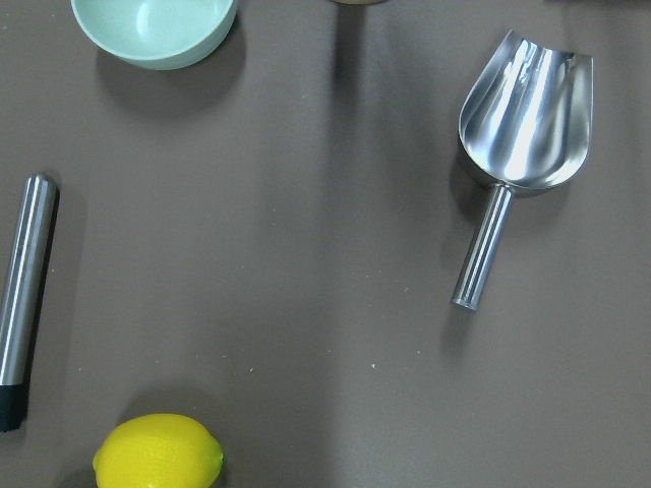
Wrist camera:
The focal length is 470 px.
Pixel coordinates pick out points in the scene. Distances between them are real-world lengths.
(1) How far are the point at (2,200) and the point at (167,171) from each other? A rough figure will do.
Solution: 15 centimeters
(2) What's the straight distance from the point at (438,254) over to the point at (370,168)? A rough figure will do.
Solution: 9 centimeters
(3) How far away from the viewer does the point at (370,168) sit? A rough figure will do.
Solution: 39 centimeters
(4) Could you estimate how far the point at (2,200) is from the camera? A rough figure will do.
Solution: 41 centimeters
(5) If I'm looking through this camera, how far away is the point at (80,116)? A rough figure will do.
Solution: 41 centimeters
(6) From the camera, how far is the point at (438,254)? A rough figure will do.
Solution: 38 centimeters
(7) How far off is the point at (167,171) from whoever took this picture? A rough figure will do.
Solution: 40 centimeters
